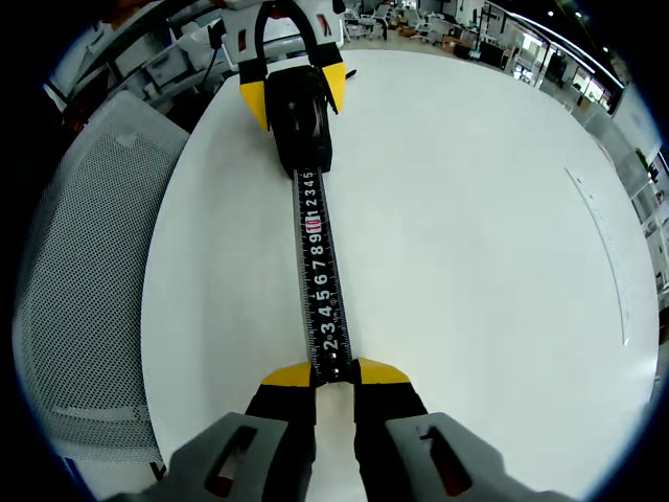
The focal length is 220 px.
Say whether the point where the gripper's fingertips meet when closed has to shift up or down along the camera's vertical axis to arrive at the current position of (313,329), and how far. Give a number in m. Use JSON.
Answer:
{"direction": "up", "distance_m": 0.021}

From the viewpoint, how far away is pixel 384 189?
0.571ft

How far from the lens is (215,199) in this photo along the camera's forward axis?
0.610ft

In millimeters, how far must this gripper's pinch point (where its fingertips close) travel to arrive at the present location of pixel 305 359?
25

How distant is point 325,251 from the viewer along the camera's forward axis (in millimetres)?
142

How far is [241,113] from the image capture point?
0.250m

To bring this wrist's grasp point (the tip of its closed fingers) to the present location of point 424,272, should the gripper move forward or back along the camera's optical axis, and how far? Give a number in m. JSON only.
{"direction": "forward", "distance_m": 0.020}

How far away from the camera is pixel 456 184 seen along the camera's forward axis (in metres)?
0.173

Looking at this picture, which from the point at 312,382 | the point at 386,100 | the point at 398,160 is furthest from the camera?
the point at 386,100

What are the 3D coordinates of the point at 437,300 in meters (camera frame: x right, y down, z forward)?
(0.067, 0.028, 0.137)

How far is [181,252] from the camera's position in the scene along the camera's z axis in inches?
6.57

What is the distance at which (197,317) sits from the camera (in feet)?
0.471

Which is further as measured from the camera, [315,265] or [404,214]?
[404,214]

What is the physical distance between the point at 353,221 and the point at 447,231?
7.4 centimetres

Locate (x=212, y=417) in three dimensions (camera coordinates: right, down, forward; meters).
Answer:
(-0.093, 0.118, 0.113)

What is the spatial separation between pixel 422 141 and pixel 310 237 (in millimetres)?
161

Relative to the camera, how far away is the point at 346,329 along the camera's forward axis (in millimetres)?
122

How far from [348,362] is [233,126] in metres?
0.307

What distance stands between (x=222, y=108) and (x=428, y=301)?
15.90 inches

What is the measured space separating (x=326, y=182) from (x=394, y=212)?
6.3cm

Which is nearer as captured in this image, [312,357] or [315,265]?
[312,357]

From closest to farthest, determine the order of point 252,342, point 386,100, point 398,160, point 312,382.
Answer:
point 312,382 → point 252,342 → point 398,160 → point 386,100

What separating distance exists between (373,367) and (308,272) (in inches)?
2.74

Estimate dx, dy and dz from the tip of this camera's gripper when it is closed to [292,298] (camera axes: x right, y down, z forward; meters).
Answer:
(-0.035, -0.035, 0.020)

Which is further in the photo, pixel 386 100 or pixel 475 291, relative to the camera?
pixel 386 100

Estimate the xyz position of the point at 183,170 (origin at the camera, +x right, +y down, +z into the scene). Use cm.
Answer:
(-19.5, -11.1, 21.3)

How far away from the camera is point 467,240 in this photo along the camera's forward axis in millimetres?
152
